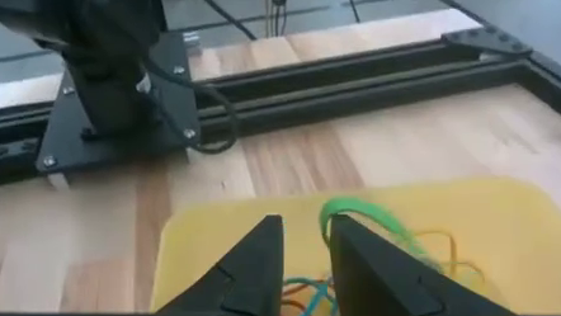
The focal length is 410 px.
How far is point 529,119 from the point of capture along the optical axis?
1.149ft

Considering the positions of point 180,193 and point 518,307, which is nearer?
point 518,307

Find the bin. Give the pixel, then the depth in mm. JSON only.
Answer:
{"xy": [533, 245], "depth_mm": 215}

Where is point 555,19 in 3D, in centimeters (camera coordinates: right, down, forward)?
(158.8, -80.1, 242.7)

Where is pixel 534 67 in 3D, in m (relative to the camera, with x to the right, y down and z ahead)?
(0.230, -0.082, 0.379)

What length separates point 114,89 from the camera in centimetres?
30.0

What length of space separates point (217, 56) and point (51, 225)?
0.26m

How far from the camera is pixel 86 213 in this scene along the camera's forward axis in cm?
29.1

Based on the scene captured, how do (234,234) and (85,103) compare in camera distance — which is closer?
(234,234)

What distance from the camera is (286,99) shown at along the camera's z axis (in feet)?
1.19

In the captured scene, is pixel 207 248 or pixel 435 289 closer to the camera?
pixel 435 289

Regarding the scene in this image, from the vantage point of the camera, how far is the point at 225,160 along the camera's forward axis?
12.98 inches

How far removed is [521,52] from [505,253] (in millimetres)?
236

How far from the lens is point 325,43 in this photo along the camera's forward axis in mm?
472

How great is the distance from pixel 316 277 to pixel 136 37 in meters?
0.19

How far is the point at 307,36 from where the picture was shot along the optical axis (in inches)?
19.24

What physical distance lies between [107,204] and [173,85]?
0.417 feet

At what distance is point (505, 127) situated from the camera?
343mm
